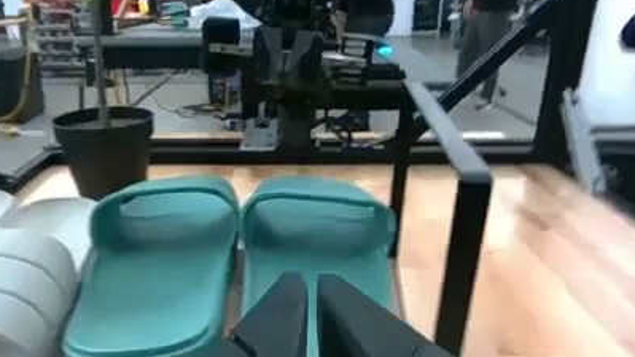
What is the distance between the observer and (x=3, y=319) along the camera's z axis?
0.245 meters

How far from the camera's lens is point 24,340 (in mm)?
245

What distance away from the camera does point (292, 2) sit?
50.7cm

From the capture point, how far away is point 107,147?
0.552 metres

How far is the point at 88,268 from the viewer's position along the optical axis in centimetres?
30.2

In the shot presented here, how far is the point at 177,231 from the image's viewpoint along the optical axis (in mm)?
335

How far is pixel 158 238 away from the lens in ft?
1.076

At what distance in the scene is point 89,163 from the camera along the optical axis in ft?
1.822
